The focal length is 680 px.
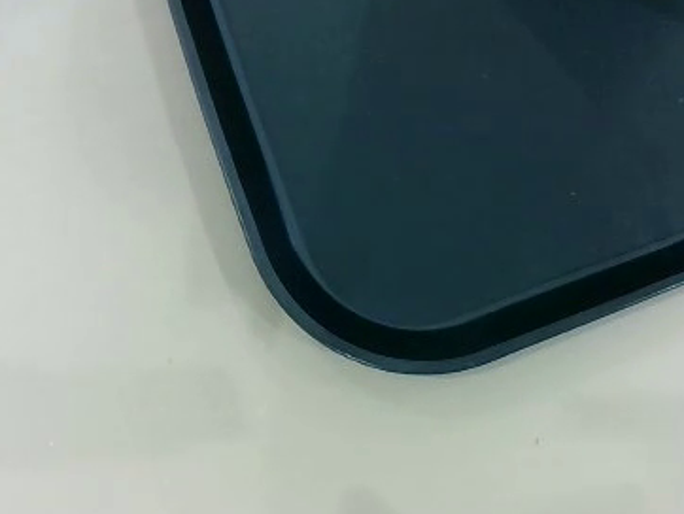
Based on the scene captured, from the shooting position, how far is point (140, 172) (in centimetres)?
24.2

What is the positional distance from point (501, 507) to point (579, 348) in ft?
0.217

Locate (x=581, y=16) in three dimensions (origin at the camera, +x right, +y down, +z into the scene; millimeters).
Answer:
(93, -99, 252)

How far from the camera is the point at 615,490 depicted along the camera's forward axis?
0.237 m

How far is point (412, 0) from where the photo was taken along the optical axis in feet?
0.817

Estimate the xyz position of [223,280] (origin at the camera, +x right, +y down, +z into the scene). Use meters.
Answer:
(-0.042, 0.008, 0.239)

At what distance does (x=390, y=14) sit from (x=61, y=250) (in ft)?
0.488

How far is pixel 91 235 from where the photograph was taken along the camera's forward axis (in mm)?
239

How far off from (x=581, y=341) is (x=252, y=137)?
0.462 ft

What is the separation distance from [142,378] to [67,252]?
5.4 centimetres

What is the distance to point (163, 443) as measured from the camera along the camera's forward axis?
23.2 cm

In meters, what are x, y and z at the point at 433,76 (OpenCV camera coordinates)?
(0.033, -0.067, 0.246)

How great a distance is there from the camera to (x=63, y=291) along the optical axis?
9.30 inches

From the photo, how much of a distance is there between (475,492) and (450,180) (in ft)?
0.372

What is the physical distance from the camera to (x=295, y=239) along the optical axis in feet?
0.778

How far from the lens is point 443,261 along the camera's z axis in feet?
0.782

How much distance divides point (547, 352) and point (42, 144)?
204 millimetres

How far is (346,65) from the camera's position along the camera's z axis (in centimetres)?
24.5
